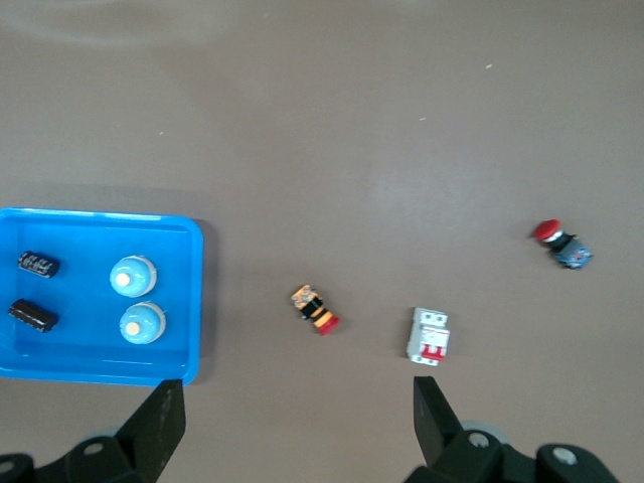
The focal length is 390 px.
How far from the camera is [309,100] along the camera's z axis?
0.60 m

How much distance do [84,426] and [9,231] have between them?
1.094 feet

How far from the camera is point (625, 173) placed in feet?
1.94

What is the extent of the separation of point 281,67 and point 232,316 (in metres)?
0.39

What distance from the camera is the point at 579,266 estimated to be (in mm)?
572

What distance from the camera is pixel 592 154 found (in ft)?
1.94

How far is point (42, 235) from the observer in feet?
2.02

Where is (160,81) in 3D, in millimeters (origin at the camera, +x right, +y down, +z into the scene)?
(-255, -252, 602)

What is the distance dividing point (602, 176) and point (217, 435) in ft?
2.39

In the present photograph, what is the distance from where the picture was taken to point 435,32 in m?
0.59

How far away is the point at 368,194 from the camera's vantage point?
60.2 centimetres

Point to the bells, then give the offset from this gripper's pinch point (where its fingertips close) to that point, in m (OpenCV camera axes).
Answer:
(134,277), offset (-0.274, -0.009, 0.416)

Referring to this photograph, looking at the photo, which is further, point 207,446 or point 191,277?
point 207,446

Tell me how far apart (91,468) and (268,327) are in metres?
0.53

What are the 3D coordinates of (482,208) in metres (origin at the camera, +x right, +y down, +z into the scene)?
(0.244, -0.053, 0.599)

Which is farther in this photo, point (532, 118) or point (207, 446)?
point (207, 446)

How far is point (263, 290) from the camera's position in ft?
2.01
